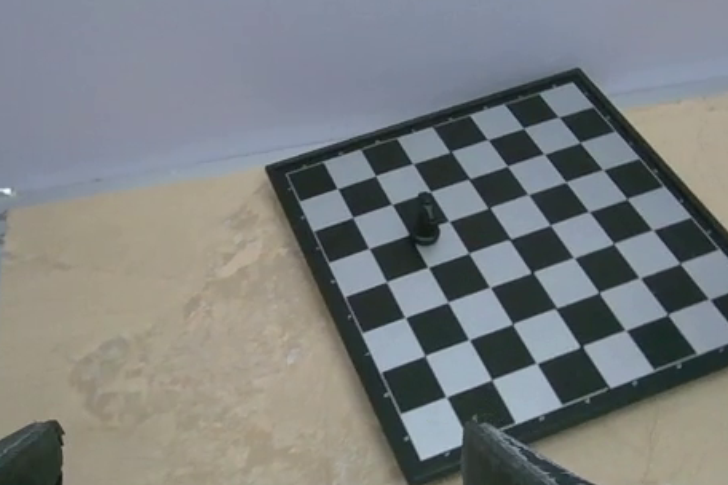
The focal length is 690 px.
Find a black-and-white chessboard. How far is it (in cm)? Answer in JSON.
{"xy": [583, 294], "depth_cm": 51.9}
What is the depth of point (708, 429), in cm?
47.7
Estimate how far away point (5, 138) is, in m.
0.624
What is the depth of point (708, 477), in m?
0.460
